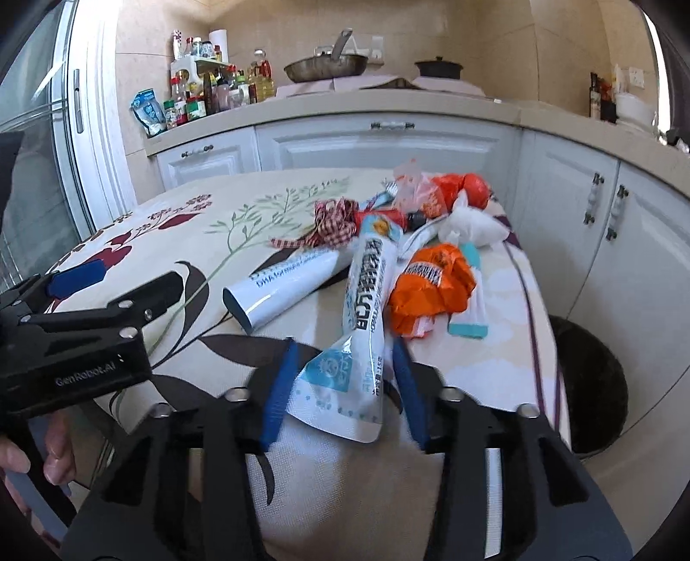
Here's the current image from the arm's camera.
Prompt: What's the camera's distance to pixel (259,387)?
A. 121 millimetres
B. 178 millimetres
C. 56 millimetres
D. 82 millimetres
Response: D

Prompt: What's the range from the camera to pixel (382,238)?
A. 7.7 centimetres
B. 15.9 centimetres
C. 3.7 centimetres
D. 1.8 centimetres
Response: B

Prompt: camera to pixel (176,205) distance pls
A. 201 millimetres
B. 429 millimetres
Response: B

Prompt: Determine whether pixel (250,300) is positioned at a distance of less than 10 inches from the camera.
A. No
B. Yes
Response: B

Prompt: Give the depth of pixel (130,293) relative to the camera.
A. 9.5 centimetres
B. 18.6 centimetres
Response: A

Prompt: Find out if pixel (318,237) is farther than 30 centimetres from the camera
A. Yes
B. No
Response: B

